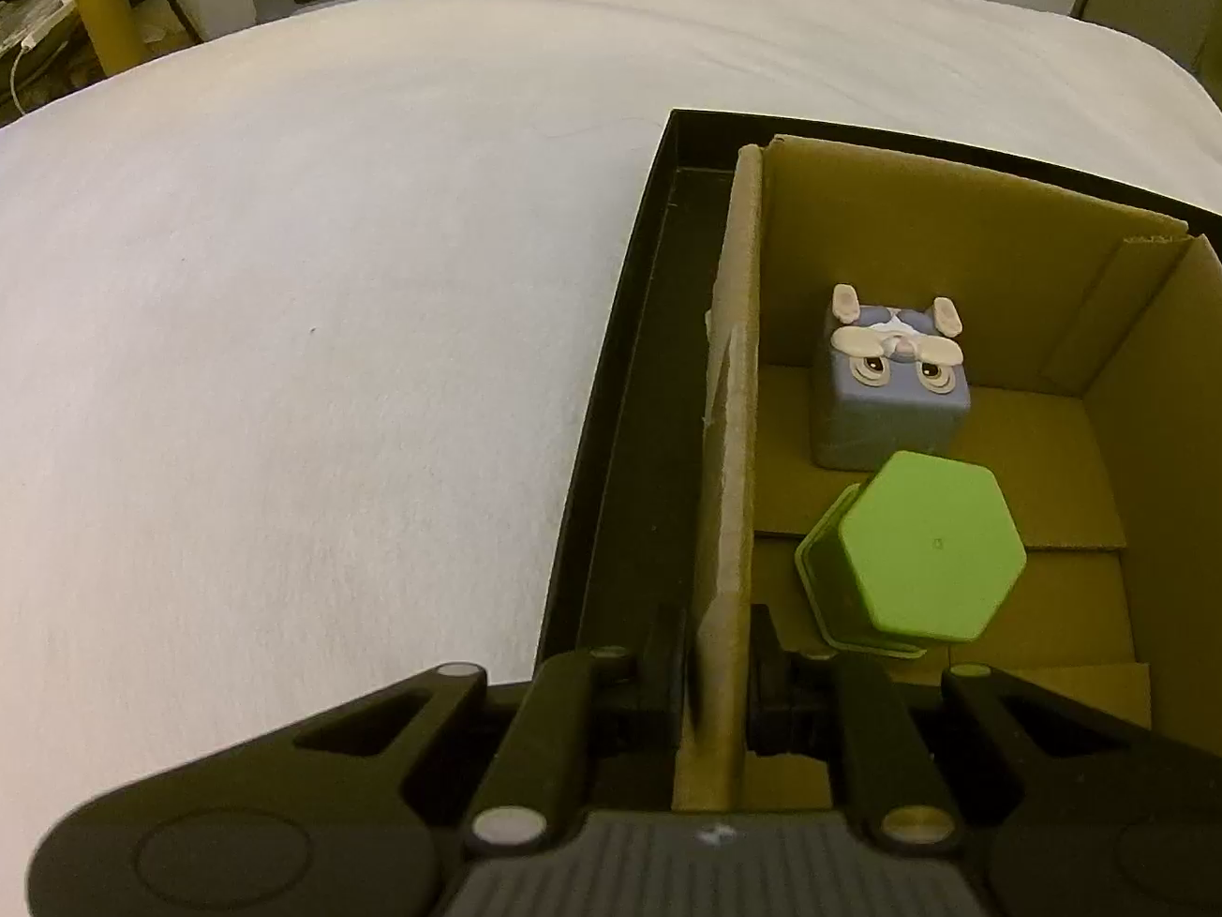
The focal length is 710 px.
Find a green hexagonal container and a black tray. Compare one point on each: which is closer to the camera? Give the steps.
Green hexagonal container: at (921, 558), depth: about 16.3 cm
Black tray: at (622, 392), depth: about 24.8 cm
Comparison: 16.3 < 24.8
Closer: green hexagonal container
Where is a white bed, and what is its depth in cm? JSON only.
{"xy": [303, 296], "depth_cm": 27.2}
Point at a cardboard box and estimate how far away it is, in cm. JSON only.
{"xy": [1183, 428], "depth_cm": 19.2}
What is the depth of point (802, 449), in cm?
23.2
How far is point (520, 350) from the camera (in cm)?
26.1
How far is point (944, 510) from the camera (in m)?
0.167
